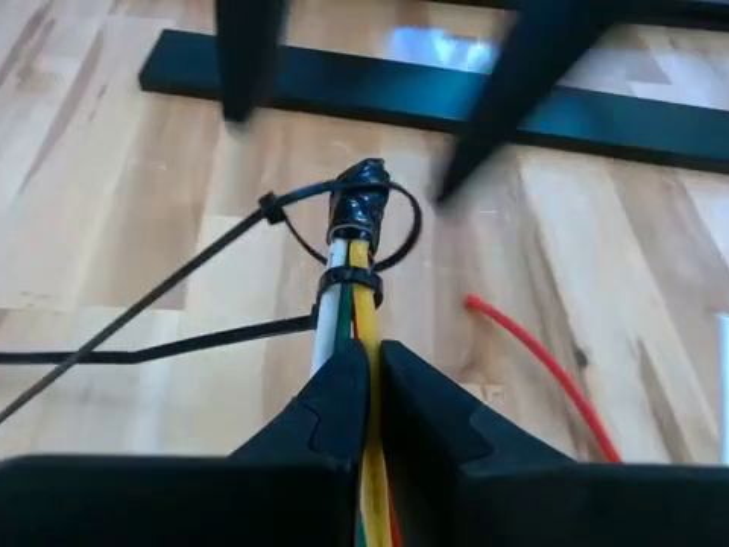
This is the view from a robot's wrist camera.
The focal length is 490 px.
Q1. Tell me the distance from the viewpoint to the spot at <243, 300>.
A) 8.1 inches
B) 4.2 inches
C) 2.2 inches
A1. A

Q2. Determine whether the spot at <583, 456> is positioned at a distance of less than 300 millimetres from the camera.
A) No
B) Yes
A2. B

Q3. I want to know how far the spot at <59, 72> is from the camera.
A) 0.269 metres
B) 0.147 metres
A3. A

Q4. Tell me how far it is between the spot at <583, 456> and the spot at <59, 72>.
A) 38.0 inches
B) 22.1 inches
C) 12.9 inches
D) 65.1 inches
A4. C

